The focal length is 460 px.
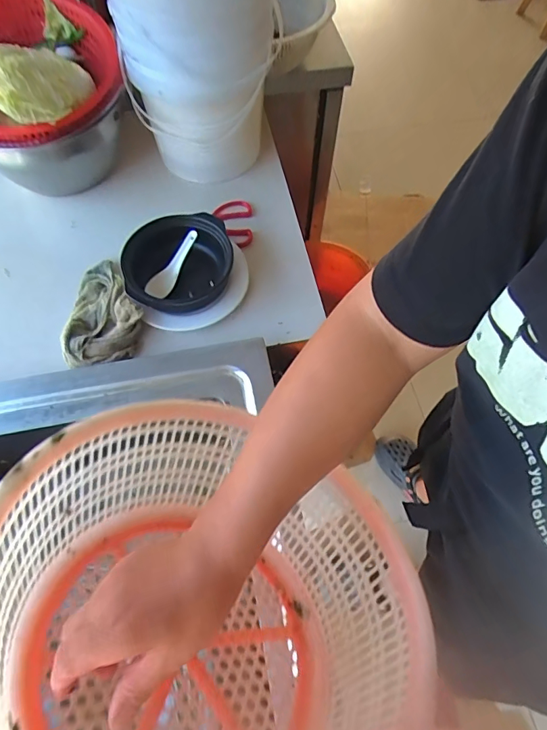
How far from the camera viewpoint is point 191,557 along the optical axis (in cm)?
32.5

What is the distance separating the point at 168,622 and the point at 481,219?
0.322 meters

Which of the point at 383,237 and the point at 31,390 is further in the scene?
the point at 383,237

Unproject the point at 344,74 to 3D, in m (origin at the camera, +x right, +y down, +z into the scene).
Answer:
(0.158, -0.647, 1.011)

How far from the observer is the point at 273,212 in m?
0.788

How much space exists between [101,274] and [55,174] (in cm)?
20.1

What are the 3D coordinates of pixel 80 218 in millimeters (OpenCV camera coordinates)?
(-332, -253, 777)

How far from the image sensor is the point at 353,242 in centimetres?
169.7

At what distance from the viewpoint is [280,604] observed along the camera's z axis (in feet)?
1.472

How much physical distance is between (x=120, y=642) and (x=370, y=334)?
26.4 cm

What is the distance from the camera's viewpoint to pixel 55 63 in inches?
23.94

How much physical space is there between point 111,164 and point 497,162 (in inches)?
28.59

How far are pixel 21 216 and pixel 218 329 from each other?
14.81 inches

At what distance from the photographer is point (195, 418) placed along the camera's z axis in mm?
434

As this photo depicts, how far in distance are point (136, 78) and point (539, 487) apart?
73.7cm

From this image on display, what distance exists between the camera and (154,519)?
1.518ft

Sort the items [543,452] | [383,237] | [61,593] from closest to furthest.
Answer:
1. [543,452]
2. [61,593]
3. [383,237]

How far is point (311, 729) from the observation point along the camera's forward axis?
14.74 inches

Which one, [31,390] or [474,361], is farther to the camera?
[31,390]

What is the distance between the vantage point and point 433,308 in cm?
32.0

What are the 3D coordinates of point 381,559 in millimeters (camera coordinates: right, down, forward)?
(89, 160, 391)

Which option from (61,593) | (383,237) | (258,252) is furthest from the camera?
(383,237)

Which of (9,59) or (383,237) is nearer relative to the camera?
(9,59)
